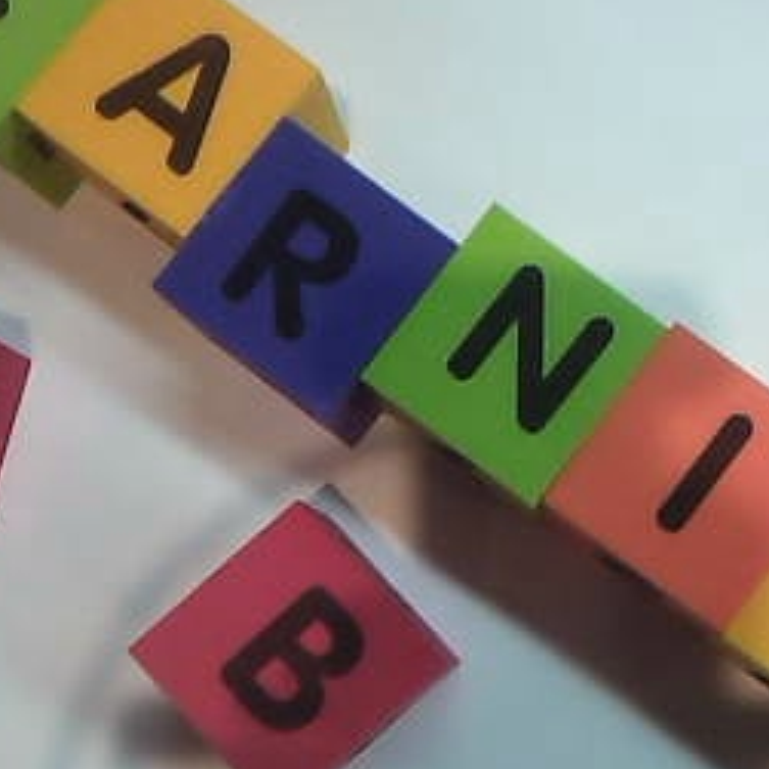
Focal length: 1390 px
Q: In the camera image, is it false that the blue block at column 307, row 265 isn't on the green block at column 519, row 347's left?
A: yes
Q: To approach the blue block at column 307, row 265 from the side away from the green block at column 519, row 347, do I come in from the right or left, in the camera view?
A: left
